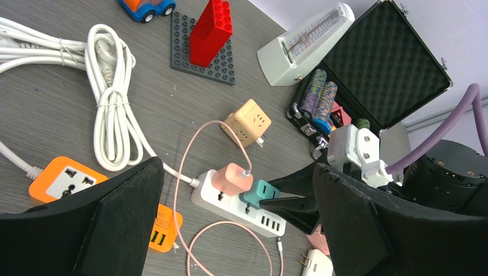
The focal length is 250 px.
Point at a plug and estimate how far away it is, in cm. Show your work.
Position in the image: (263, 191)
Edge pixels: (251, 205), (271, 185)
Apparent span = sqrt((271 - 251)**2 + (205 - 185)**2) = 28 px
Physical span ~ 4.1 cm
Depth = focal length * physical span / apparent span = 250 * 4.1 / 28 = 36.6 cm
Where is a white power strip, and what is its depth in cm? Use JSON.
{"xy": [265, 222], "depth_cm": 38.2}
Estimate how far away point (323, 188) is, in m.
0.13
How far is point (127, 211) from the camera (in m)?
0.10
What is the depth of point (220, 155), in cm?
42.0
